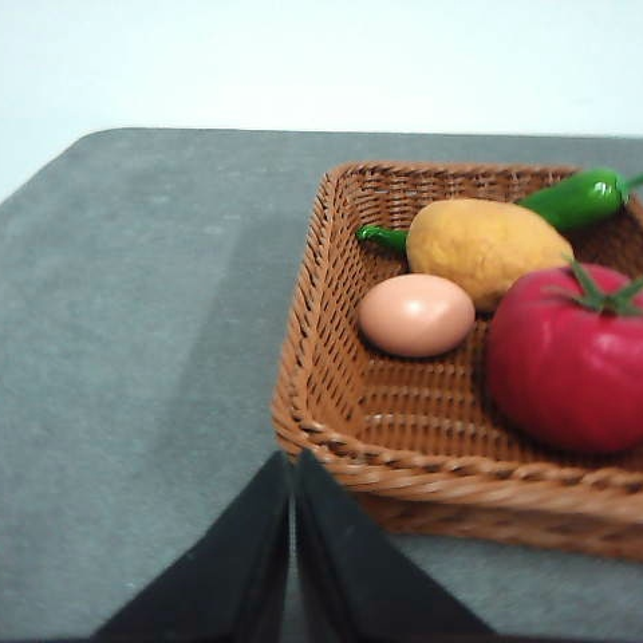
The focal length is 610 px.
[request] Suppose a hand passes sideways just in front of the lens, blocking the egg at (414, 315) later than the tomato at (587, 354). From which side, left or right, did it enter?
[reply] right
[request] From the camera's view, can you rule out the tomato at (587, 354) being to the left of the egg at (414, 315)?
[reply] yes
